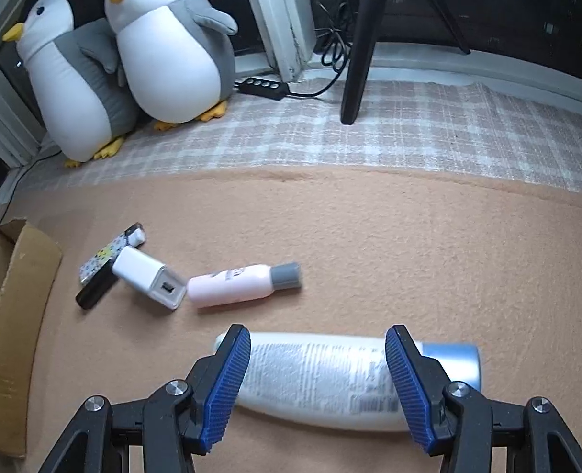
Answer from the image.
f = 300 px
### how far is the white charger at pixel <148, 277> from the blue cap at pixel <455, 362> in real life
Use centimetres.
18.0

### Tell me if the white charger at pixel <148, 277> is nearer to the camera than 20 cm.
Yes

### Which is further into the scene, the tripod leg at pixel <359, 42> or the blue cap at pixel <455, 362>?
tripod leg

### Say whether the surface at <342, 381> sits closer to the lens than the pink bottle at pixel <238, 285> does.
Yes

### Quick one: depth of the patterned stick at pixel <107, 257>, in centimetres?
22.9

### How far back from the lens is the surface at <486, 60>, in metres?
0.252

